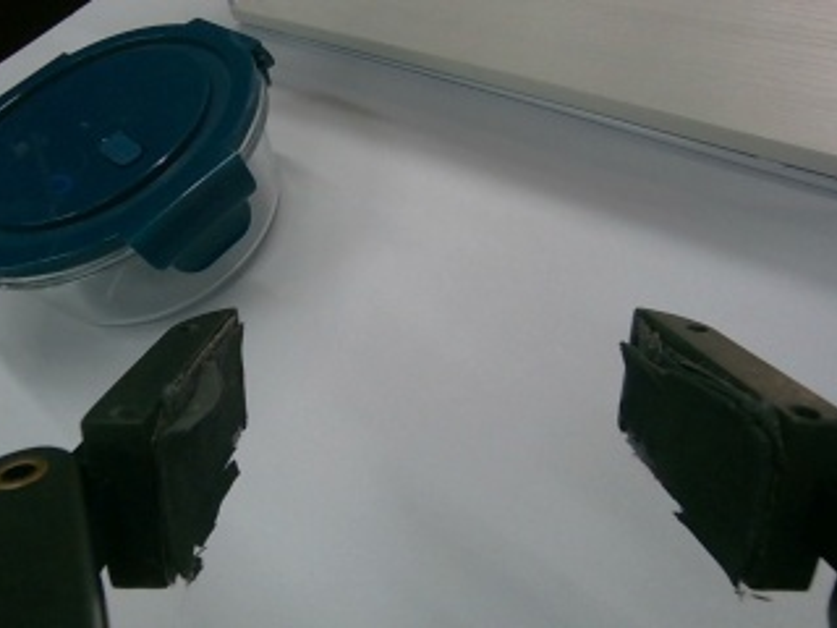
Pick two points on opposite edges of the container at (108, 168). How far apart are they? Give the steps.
Actual size ≈ 13.0 cm
Opposite edges: (90, 45), (96, 320)
Size in pixels = √((96 - 90)² + (320 - 45)²) = 275 px
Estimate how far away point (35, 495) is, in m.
0.06
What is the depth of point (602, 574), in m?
0.17
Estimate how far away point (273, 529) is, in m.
0.19
